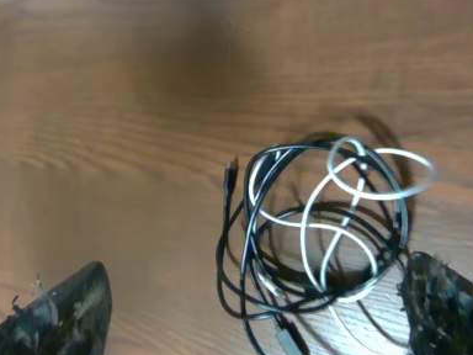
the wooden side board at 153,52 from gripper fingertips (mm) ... 408
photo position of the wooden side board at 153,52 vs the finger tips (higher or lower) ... higher
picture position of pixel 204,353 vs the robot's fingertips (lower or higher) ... lower
